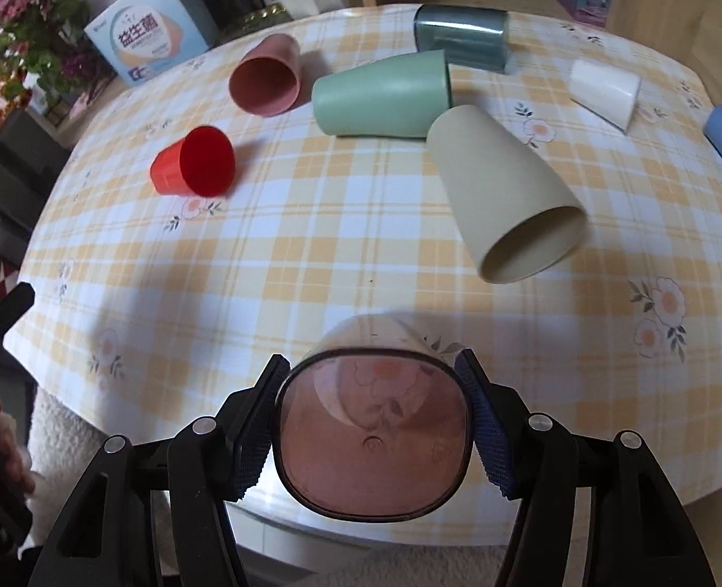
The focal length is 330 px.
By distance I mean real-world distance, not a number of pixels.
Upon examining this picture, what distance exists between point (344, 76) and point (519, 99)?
0.543 ft

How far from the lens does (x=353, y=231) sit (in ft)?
0.740

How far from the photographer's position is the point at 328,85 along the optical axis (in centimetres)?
21.3

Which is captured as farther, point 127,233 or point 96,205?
point 96,205

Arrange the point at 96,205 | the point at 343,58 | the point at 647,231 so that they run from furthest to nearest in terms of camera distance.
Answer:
the point at 96,205 → the point at 343,58 → the point at 647,231

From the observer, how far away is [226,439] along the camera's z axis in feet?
0.243

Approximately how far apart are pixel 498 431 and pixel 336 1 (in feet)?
1.810

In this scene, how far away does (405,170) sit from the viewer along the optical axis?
23.5 cm

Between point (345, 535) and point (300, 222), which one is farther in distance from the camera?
point (300, 222)

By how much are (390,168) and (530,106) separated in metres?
0.153

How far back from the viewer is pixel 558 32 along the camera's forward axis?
0.274m

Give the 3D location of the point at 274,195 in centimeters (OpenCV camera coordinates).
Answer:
(-7.1, -8.0, 25.3)

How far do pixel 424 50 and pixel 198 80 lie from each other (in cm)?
34.4

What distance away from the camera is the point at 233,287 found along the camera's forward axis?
23.1 cm

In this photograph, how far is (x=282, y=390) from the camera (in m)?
0.097

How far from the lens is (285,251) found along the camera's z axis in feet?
0.761

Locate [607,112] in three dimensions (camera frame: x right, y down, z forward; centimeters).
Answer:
(22.3, -16.2, 19.8)

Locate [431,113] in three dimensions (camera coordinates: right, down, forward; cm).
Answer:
(4.8, -12.3, 19.6)

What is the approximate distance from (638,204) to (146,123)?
61.7cm

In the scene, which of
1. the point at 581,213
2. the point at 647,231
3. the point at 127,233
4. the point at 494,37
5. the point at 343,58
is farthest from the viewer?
the point at 343,58

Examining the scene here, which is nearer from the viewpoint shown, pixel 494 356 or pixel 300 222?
pixel 494 356

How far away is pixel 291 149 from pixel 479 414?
0.855 ft

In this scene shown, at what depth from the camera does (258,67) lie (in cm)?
27.0
